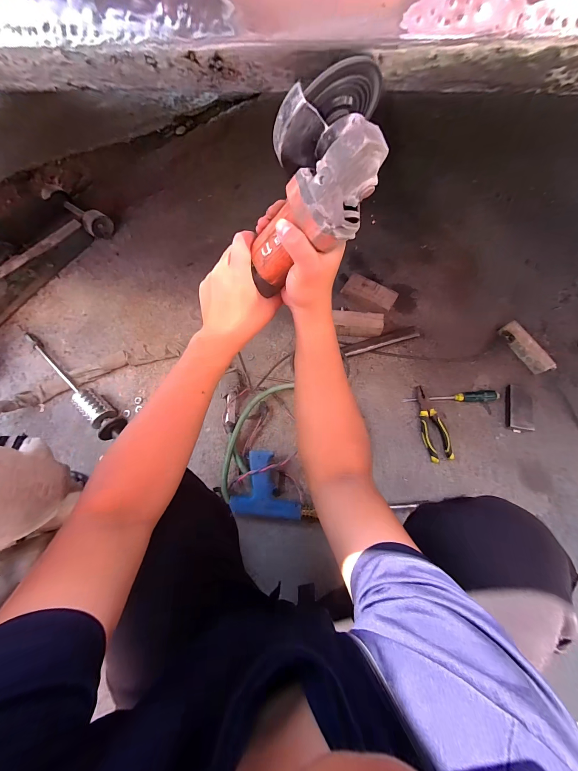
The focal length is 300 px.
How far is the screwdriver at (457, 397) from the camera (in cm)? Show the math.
Opposite edges: (403, 399), (499, 399)
Physical size parallel to the image plane: about 25.5 cm
Apparent size = 499 - 403 = 96 px
Depth = focal length * physical size / apparent size = 300 * 25.5 / 96 = 79.7 cm
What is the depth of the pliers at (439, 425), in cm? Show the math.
Opposite edges: (417, 386), (439, 463)
Physical size parallel to the image plane: about 20.8 cm
Apparent size = sqrt((439 - 417)^2 + (463 - 386)^2) = 80 px
Depth = focal length * physical size / apparent size = 300 * 20.8 / 80 = 78.0 cm
